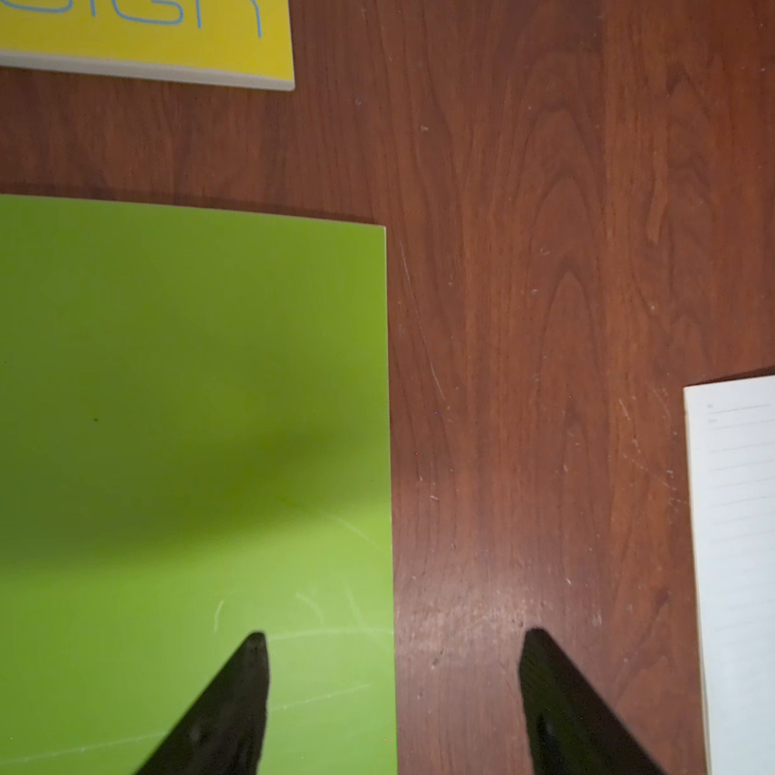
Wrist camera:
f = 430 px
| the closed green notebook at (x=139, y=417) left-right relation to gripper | left |
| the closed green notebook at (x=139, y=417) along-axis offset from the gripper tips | 5.8cm |
